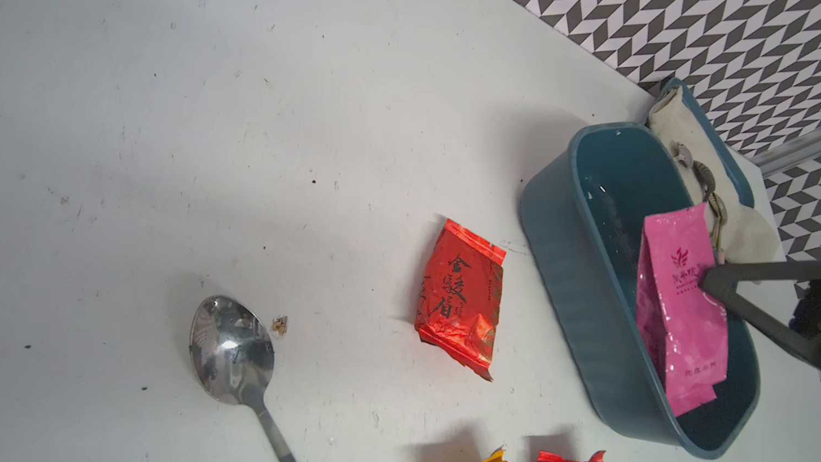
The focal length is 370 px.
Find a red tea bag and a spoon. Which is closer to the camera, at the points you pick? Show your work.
Red tea bag: at (458, 306), depth ≈ 23.3 cm
Spoon: at (232, 352), depth ≈ 17.2 cm
Compare the depths: 17.2 < 23.3
Closer: spoon
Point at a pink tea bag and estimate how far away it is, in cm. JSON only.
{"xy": [681, 320], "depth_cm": 25.9}
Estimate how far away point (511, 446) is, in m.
0.250
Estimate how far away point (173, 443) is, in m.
0.166
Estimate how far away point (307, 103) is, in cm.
25.1
